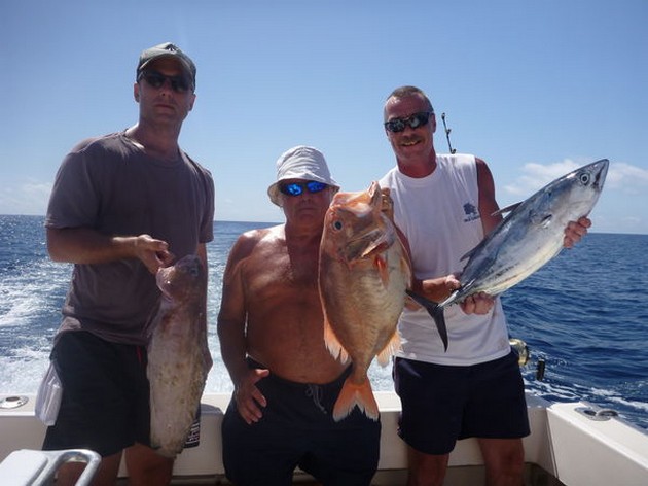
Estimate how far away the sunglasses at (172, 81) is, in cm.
155.5
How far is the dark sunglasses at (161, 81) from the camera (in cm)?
155.5
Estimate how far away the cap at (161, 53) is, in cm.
156.0
